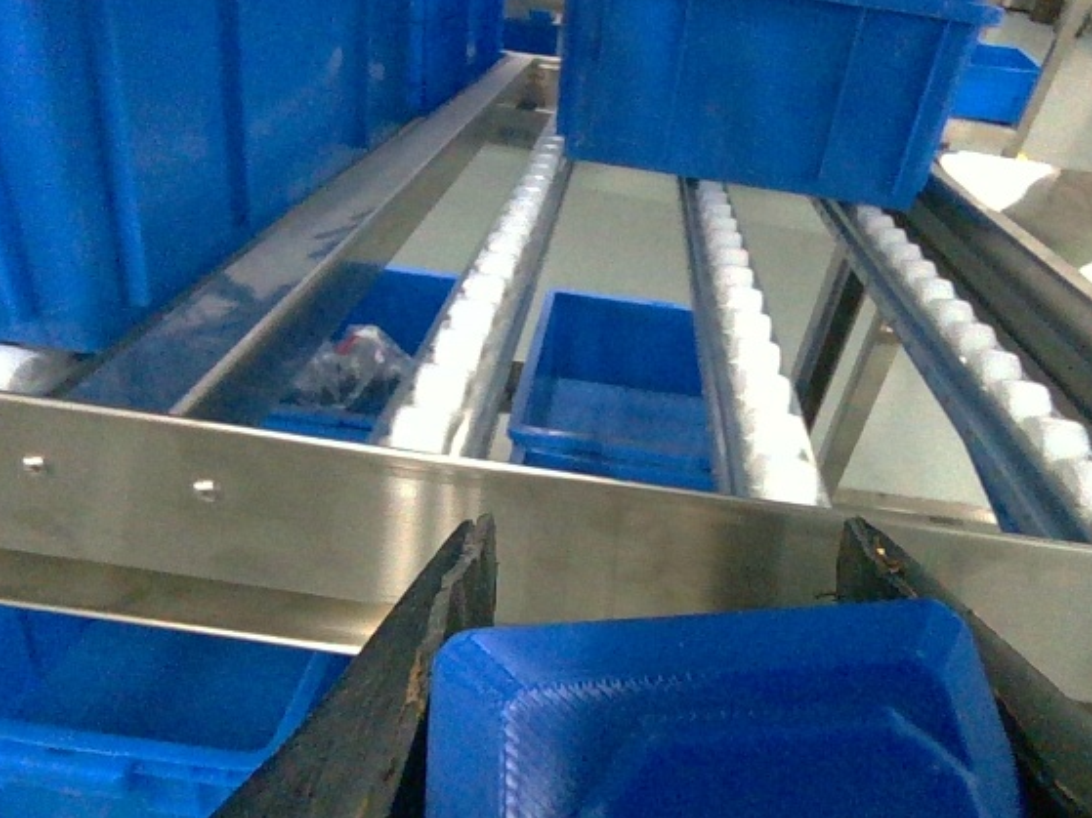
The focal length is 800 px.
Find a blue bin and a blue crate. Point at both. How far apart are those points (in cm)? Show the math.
Blue bin: pixel (766, 40), depth ≈ 63.2 cm
Blue crate: pixel (102, 756), depth ≈ 57.1 cm
Offset across the image ≈ 73.7 cm
Depth offset = 63.2 - 57.1 = 6.1 cm
Distance = √(offset across the image² + depth offset²) = √(73.7² + 6.1²) = 74.0 cm
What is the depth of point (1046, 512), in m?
0.359
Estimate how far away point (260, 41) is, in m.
0.401
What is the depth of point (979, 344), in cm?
47.0
